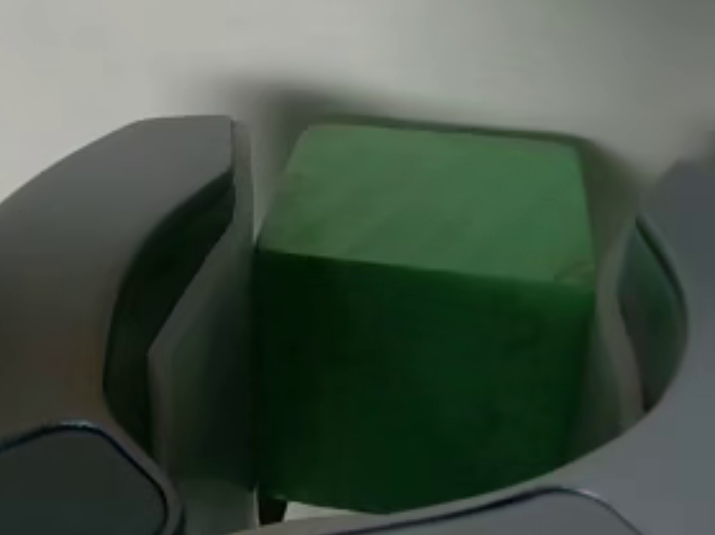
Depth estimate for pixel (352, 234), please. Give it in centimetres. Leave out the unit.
11.8

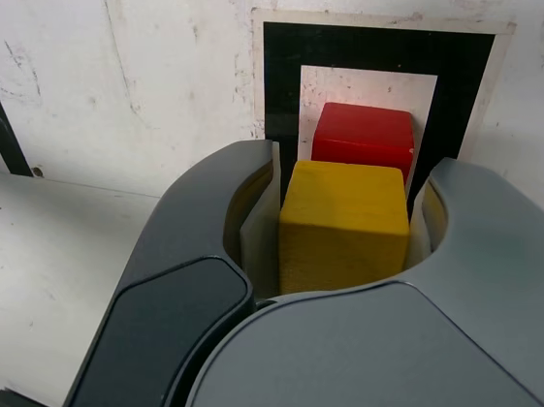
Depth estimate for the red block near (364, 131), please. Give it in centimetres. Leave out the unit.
15.6

